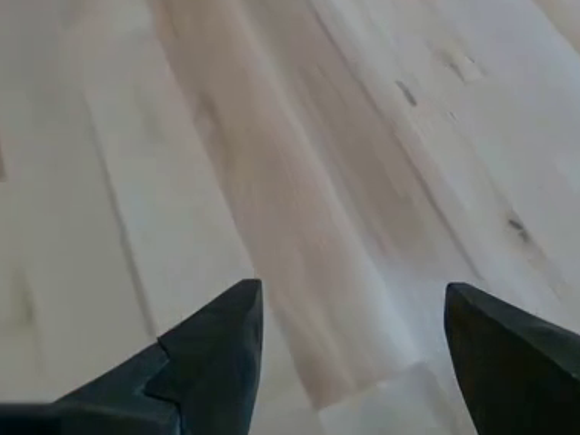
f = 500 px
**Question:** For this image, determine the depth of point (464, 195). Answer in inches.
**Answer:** About 7.9 inches

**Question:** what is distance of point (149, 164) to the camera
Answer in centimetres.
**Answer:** About 22.5 centimetres

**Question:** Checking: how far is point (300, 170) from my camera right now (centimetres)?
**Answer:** About 21.5 centimetres

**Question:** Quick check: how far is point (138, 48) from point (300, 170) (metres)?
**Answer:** About 0.111 metres

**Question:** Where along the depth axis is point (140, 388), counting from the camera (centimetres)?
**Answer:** About 6.1 centimetres

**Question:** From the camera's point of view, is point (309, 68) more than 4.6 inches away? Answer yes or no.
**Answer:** Yes

